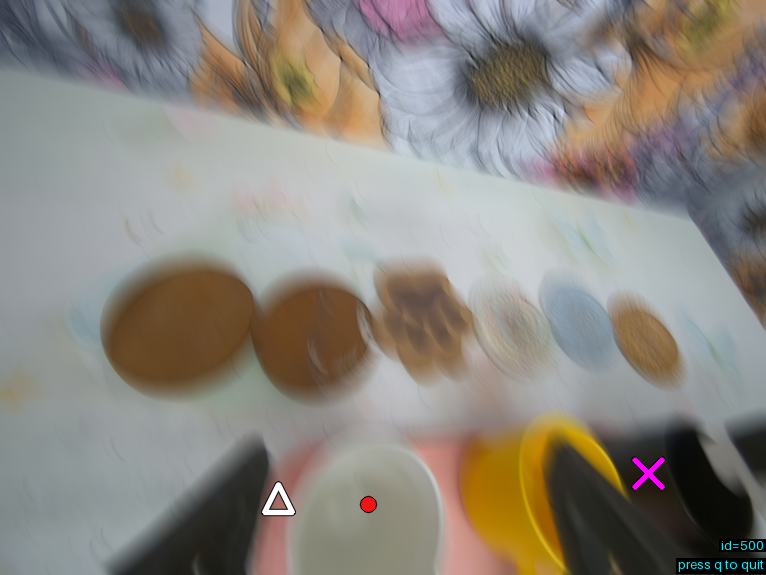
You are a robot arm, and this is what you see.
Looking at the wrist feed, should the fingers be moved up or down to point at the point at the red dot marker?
Down.

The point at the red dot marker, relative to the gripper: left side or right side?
Left.

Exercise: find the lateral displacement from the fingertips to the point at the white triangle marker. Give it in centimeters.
Left: 9.6 centimetres.

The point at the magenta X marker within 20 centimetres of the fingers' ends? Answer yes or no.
No.

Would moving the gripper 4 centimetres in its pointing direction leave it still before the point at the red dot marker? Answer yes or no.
Yes.

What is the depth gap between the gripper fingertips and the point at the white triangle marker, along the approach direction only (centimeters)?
8.5 centimetres.

